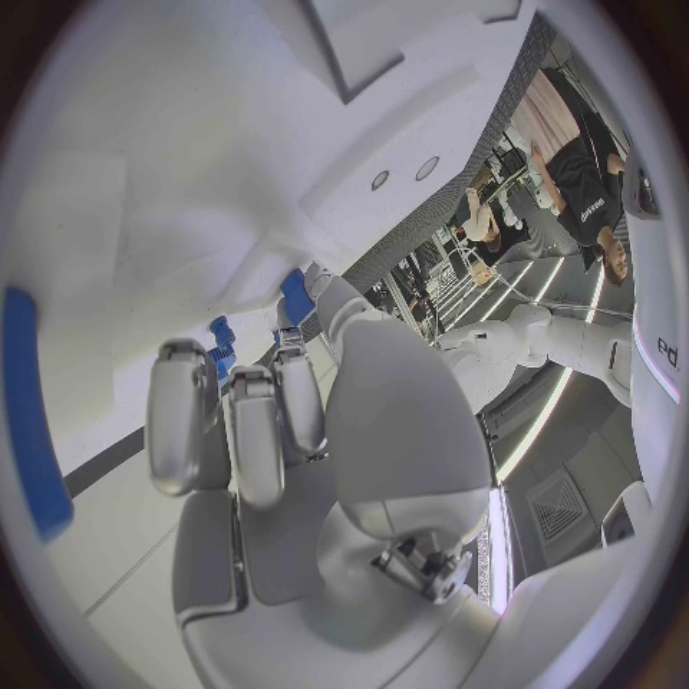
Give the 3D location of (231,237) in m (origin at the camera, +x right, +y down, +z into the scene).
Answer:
(-0.044, -0.036, 0.069)

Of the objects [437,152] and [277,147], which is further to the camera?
[437,152]

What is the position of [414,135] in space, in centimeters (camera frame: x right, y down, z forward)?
(4.1, -8.9, 7.5)

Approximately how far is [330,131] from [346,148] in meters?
0.014

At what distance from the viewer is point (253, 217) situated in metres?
0.069

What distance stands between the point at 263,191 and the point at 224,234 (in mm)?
21

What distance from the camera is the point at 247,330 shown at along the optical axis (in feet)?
0.565

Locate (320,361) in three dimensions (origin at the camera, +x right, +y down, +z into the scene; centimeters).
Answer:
(-11.9, 9.3, 137.8)

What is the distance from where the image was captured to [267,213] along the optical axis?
7.3 cm

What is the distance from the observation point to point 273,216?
7.6 cm

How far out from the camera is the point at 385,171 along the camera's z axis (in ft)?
0.303

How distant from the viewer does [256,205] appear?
0.065 m

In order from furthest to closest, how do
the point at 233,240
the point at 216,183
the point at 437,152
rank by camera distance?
the point at 437,152
the point at 233,240
the point at 216,183

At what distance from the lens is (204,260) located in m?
0.068

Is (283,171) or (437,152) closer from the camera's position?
(283,171)

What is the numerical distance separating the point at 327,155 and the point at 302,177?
0.043 ft

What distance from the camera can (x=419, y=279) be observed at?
67.9 centimetres

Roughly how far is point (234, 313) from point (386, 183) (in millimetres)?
124

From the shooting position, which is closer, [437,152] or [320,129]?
[320,129]

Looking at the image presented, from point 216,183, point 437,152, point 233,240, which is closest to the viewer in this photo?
point 216,183

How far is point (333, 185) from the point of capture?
8.1cm

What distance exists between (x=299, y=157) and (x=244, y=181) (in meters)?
0.022

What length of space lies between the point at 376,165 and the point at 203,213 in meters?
0.084
